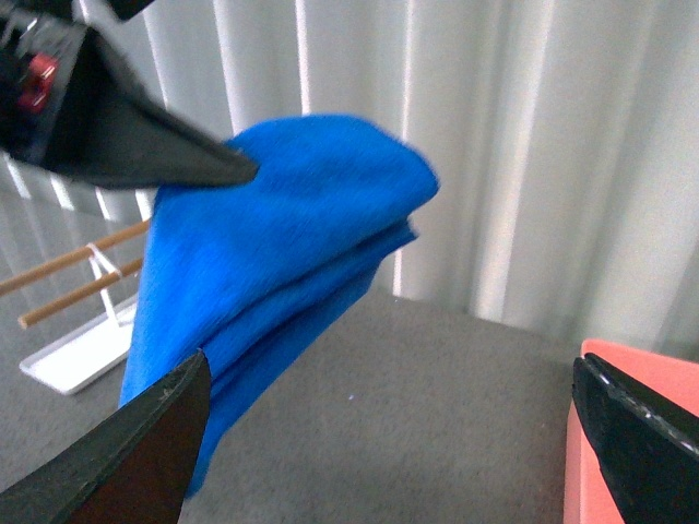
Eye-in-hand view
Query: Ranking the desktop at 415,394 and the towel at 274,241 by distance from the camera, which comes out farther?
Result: the desktop
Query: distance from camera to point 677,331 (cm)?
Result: 55.6 cm
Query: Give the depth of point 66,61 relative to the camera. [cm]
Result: 16.0 cm
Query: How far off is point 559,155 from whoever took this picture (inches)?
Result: 20.5 in
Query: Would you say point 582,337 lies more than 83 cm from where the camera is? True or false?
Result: false
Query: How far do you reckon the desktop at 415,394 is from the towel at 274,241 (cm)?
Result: 39.6 cm
